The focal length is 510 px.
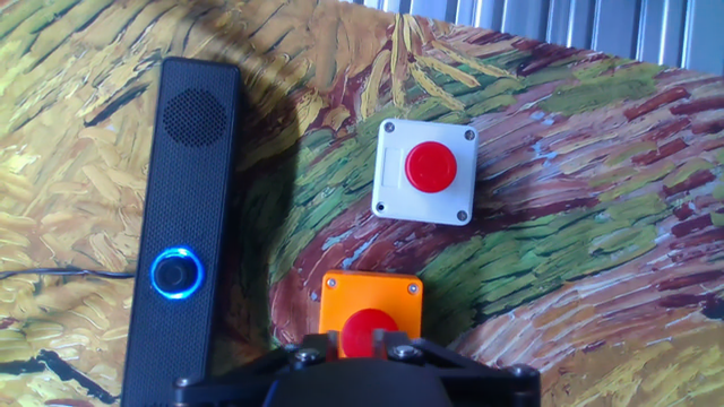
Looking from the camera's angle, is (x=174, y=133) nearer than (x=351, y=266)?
Yes

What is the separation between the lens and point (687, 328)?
42.3 centimetres

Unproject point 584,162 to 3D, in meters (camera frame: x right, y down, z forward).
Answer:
(0.183, -0.030, 0.428)

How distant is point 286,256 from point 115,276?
141mm

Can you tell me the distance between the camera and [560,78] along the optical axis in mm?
431

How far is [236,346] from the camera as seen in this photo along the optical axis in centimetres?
41.6

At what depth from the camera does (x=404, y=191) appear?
0.36 metres

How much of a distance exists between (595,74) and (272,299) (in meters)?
0.33

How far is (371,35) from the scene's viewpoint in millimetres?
432

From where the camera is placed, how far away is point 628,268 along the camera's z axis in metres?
0.42

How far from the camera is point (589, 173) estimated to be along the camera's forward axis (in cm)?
42.7

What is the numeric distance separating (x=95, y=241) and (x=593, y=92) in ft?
1.42

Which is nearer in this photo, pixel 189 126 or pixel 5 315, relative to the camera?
pixel 189 126

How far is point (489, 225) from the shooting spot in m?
0.42

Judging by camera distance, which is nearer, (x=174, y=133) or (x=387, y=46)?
(x=174, y=133)

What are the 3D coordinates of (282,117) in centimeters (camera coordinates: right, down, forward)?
(-7.0, -6.9, 43.0)

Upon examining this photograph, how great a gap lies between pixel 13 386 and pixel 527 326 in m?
0.42

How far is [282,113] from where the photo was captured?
0.43 metres

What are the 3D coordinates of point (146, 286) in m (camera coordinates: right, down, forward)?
(-0.157, 0.063, 0.368)

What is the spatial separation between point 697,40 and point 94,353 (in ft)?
1.86

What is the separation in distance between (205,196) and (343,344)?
14.7cm
